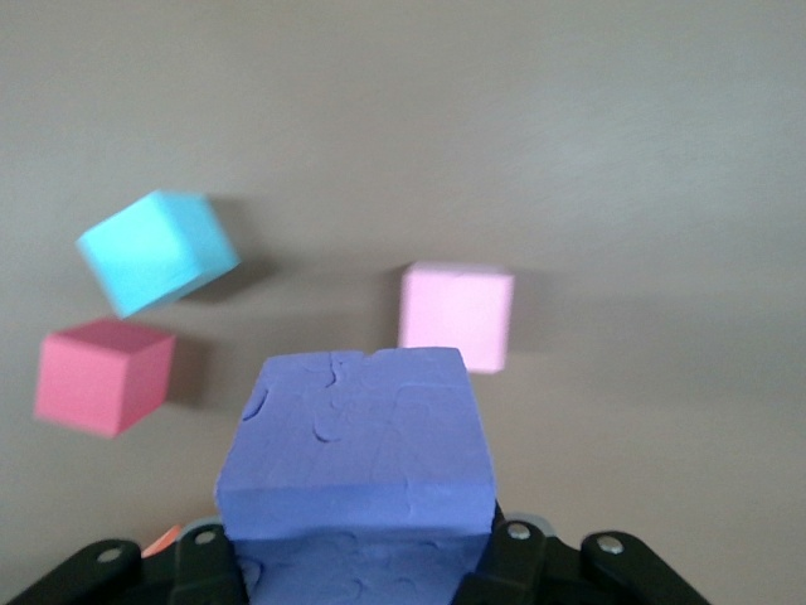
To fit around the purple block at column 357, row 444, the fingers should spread 2.4 inches.
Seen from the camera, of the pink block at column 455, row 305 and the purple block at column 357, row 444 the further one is the pink block.
